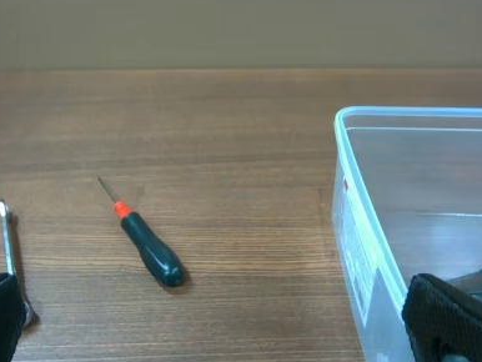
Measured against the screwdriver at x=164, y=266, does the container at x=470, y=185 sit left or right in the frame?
right

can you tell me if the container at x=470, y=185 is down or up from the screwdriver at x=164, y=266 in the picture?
up

